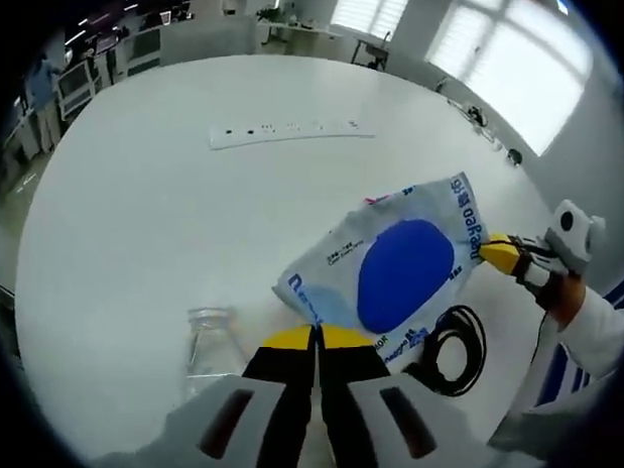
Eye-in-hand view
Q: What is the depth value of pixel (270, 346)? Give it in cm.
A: 8.9
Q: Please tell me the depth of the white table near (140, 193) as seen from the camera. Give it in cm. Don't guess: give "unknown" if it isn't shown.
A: 19.4
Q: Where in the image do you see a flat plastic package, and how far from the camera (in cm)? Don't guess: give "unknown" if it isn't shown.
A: (392, 268), 15.3 cm
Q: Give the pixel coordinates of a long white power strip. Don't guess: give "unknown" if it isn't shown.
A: (291, 132)
